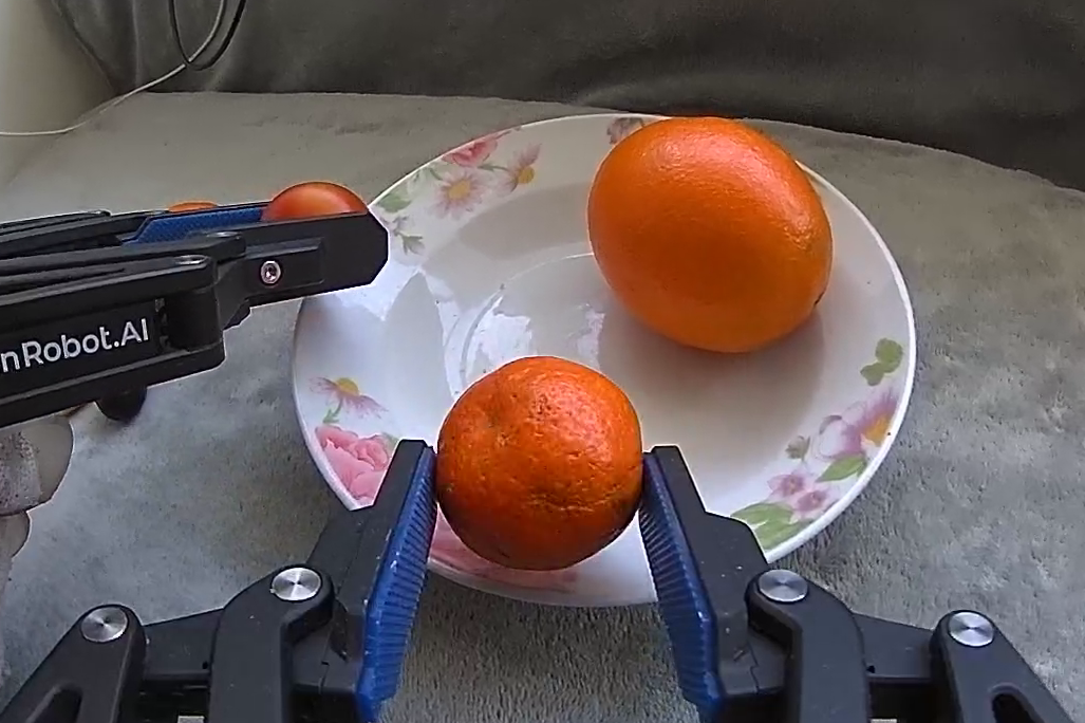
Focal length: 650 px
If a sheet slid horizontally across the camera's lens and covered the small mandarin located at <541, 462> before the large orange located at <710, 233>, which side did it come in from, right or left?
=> left
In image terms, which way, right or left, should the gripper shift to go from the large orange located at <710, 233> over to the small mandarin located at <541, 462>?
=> left
